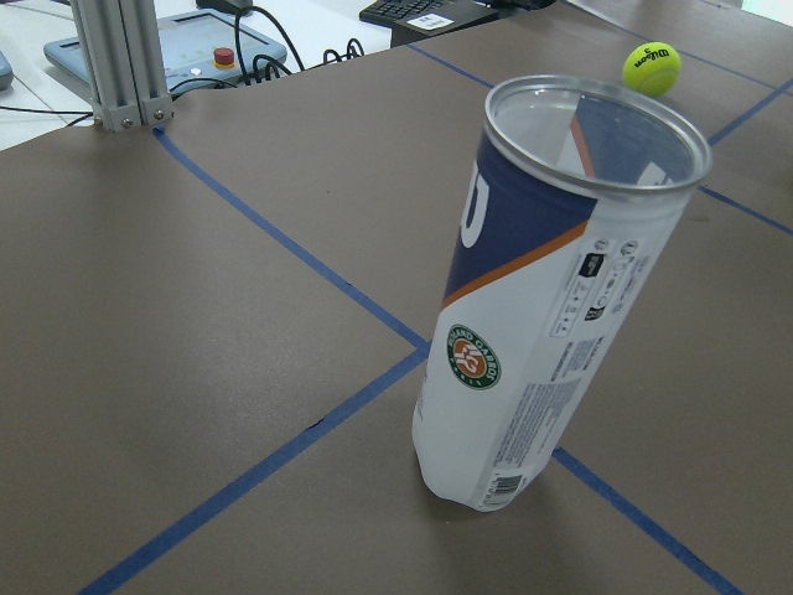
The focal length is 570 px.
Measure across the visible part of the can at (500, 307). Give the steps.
Actual size ≈ 20.4 cm
Opposite edges: (417, 459), (622, 88)
Apparent size = sqrt((622 - 417)^2 + (459 - 88)^2) = 424 px
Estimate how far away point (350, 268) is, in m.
0.45
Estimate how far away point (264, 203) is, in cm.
49.4
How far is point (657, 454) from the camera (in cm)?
35.6
